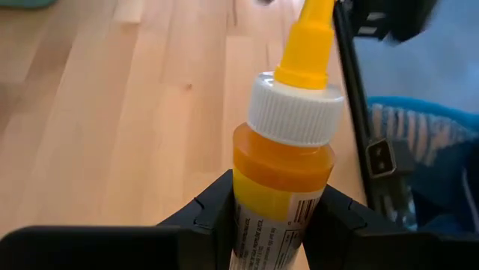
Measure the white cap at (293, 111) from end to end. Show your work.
True size ≈ 2.5 cm
Endpoints: (250, 101), (337, 122)
Size in the image = √((337 − 250)² + (122 − 101)²) = 89 px
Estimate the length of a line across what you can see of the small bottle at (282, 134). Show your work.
True size ≈ 2.8 cm
Endpoints: (237, 127), (328, 142)
Size in the image = √((328 − 237)² + (142 − 127)²) = 92 px
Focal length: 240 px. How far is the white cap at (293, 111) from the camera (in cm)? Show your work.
Distance = focal length × true size ÷ size in the image = 240 × 2.5 ÷ 89 = 6.7 cm
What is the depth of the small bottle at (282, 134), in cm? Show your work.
Distance = focal length × true size ÷ size in the image = 240 × 2.8 ÷ 92 = 7.3 cm
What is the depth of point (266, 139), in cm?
7.0
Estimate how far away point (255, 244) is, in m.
0.080
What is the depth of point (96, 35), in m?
0.379
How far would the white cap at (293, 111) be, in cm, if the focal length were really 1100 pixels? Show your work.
Distance = focal length × true size ÷ size in the image = 1100 × 2.5 ÷ 89 = 30.9 cm
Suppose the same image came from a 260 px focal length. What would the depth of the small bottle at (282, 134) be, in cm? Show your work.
Distance = focal length × true size ÷ size in the image = 260 × 2.8 ÷ 92 = 7.9 cm
